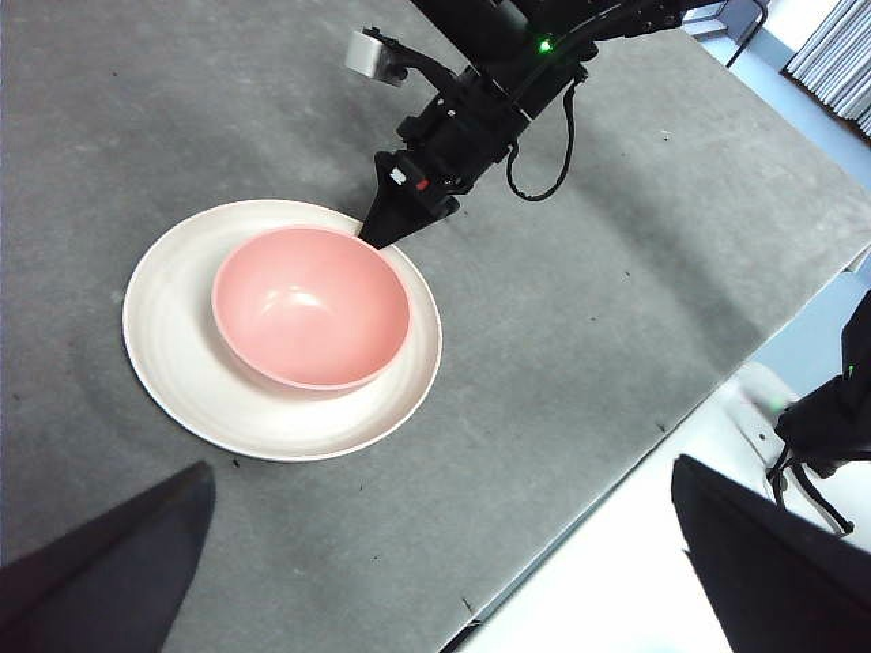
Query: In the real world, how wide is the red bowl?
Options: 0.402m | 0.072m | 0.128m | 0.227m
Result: 0.128m
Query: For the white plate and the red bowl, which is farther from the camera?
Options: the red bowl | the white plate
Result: the red bowl
